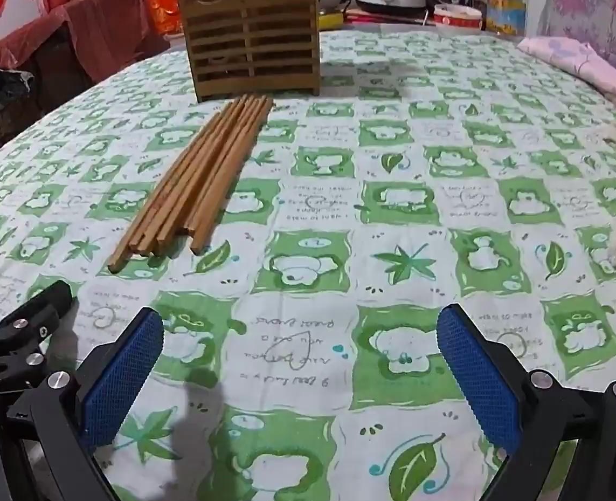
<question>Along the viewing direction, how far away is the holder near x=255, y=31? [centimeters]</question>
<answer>About 27.8 cm.</answer>
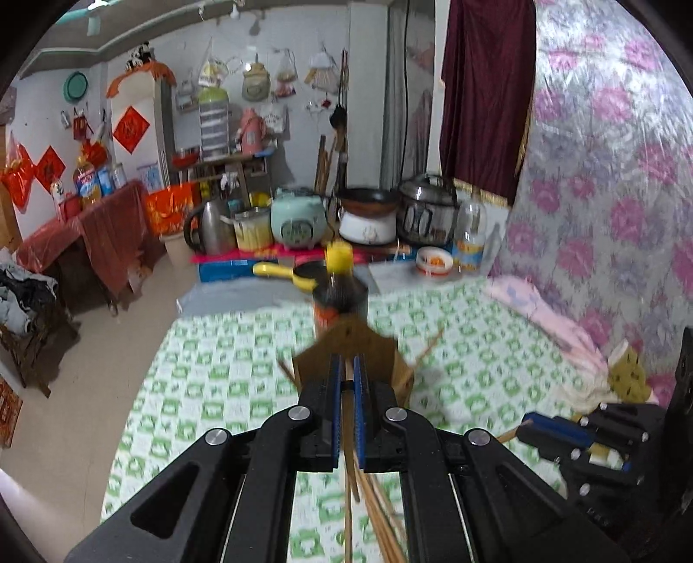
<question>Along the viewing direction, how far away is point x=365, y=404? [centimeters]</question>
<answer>About 8.5 cm.</answer>
